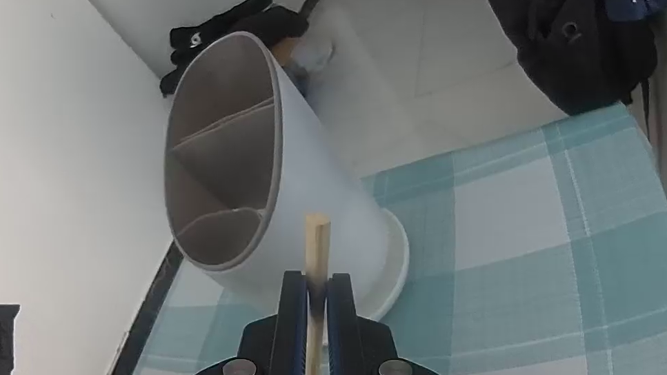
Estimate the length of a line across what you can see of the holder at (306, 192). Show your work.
True size ~ 10.4 cm
Edge pixels: (189, 262), (334, 152)
Size in pixels = sqrt((334 - 189)**2 + (262 - 152)**2) = 182 px
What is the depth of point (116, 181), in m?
1.157
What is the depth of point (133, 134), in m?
1.239
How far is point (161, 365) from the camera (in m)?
0.345
